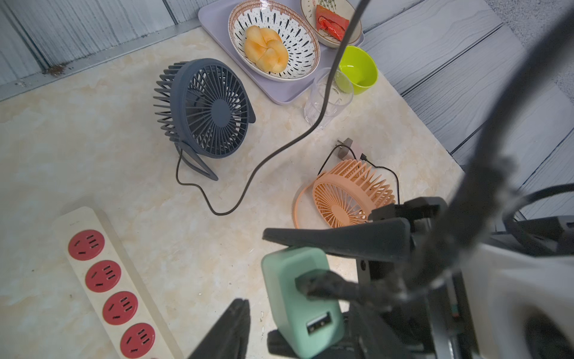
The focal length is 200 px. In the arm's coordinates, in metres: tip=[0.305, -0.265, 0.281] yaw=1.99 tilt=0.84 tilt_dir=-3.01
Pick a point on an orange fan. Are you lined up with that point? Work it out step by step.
Orange fan: pixel (347, 193)
Spot straight below the gripper: (294, 303)
Offset right in the image ≈ 0.126 m
Offset up in the image ≈ 0.105 m
Image right, in the arm's axes = (cos(yaw), sin(yaw)) = (cos(1.99), sin(1.99)) = (-0.407, 0.913)
Image up, in the arm's axes = (-sin(yaw), cos(yaw)) = (-0.913, -0.407)
Move = offset right × image right + offset up × image up = 0.126 × (-0.407, 0.913) + 0.105 × (-0.913, -0.407) = (-0.147, 0.072) m
Target = tip + move = (0.305, -0.265) + (-0.147, 0.072) = (0.158, -0.193) m
Distance to move = √((-0.147)² + 0.072²) = 0.164 m
Lined up (within 0.02 m)? 0.164 ≥ 0.02, so no
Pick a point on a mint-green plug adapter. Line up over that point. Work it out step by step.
Mint-green plug adapter: pixel (308, 320)
Spot straight below the gripper: (294, 303)
Offset right in the image ≈ 0.005 m
Offset up in the image ≈ -0.007 m
Image right, in the arm's axes = (cos(yaw), sin(yaw)) = (cos(1.99), sin(1.99)) = (-0.407, 0.913)
Image up, in the arm's axes = (-sin(yaw), cos(yaw)) = (-0.913, -0.407)
Move = offset right × image right + offset up × image up = 0.005 × (-0.407, 0.913) + (-0.007) × (-0.913, -0.407) = (0.004, 0.007) m
Target = tip + move = (0.305, -0.265) + (0.004, 0.007) = (0.309, -0.258) m
Distance to move = √(0.004² + 0.007²) = 0.008 m
Already lined up (within 0.02 m)? 0.008 < 0.02, so yes
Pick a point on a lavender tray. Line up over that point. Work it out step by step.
Lavender tray: pixel (282, 92)
Spot straight below the gripper: (294, 303)
Offset right in the image ≈ 0.052 m (measured in the arm's xy plane; from this camera angle, the point appears left of the landing spot)
Offset up in the image ≈ 0.347 m
Image right, in the arm's axes = (cos(yaw), sin(yaw)) = (cos(1.99), sin(1.99)) = (-0.407, 0.913)
Image up, in the arm's axes = (-sin(yaw), cos(yaw)) = (-0.913, -0.407)
Move = offset right × image right + offset up × image up = 0.052 × (-0.407, 0.913) + 0.347 × (-0.913, -0.407) = (-0.338, -0.094) m
Target = tip + move = (0.305, -0.265) + (-0.338, -0.094) = (-0.033, -0.359) m
Distance to move = √((-0.338)² + (-0.094)²) = 0.351 m
Already lined up (within 0.02 m)? 0.351 ≥ 0.02, so no
